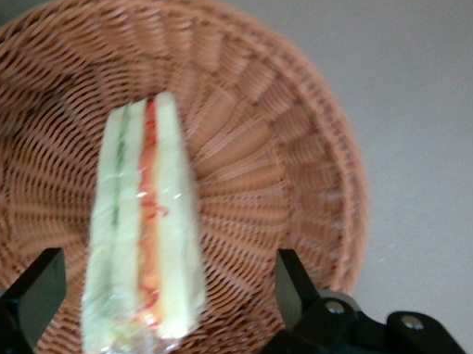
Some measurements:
**Is the sandwich @ <144, 220> left or right of the robot hand?**
left

**I want to know how far the sandwich @ <144, 220> is from the camera. (Unit: metres) Number only.**
0.189

**How far up or down in the gripper frame must the TCP shift to be aligned with the sandwich @ <144, 220> in metres?**
up by 0.007

